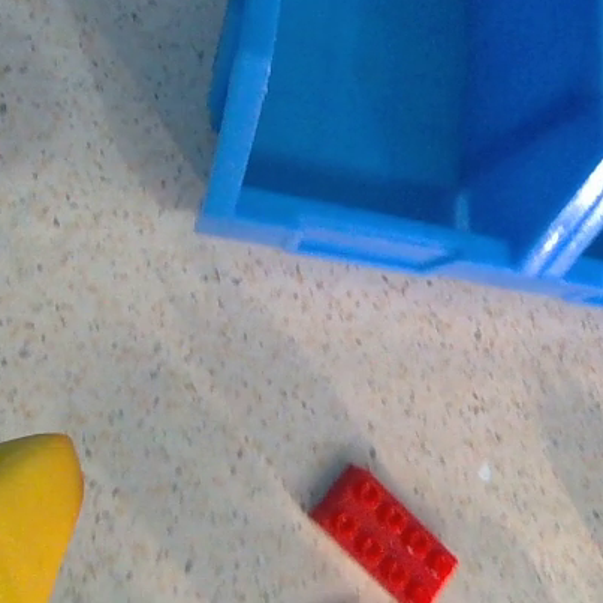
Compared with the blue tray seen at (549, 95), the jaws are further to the left in the image.
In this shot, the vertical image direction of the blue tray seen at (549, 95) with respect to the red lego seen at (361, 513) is up.
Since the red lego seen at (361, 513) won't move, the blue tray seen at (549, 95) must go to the left in the image to meet it.
